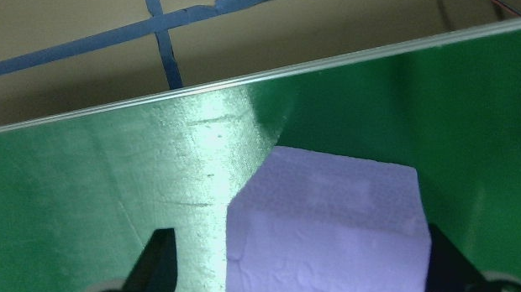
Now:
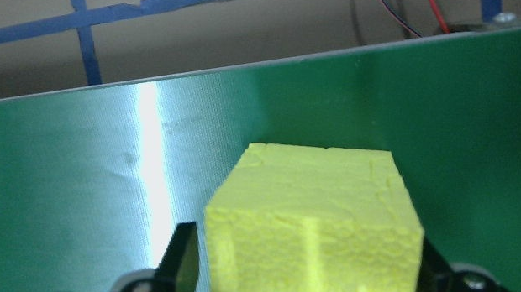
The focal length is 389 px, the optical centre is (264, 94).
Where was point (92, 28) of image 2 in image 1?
[170, 31]
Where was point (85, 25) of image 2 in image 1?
[162, 29]
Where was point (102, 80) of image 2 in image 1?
[182, 82]
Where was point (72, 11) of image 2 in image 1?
[149, 16]
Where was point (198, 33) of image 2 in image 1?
[274, 29]
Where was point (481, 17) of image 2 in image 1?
out of view
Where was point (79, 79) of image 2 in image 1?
[160, 81]
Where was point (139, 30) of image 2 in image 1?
[214, 30]
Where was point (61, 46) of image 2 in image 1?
[141, 51]
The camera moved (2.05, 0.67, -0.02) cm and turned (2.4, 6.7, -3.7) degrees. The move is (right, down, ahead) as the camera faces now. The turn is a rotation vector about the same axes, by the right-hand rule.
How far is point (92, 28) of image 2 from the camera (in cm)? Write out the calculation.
Match in image 1: (170, 31)
Lens distortion: small
Without the rotation = (170, 31) rotated by (-2.4, -6.7, 3.7) degrees = (125, 38)
Parallax in x = 125 − 92 = 33 px
Pixels from centre = 125 − 264 = -139 px
Depth = (focal length × move right − pixels from centre × move ahead) ÷ parallax = (389 × 2.05 − (-139) × (-0.02)) ÷ 33 = (797.45 − 2.78) ÷ 33 = 794.67 ÷ 33 = 24.1 cm
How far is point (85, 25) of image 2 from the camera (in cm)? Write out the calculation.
Match in image 1: (162, 29)
Lens distortion: small
Without the rotation = (162, 29) rotated by (-2.4, -6.7, 3.7) degrees = (117, 35)
Parallax in x = 117 − 85 = 32 px
Pixels from centre = 117 − 264 = -147 px
Depth = (focal length × move right − pixels from centre × move ahead) ÷ parallax = (389 × 2.05 − (-147) × (-0.02)) ÷ 32 = (797.45 − 2.94) ÷ 32 = 794.51 ÷ 32 = 24.8 cm
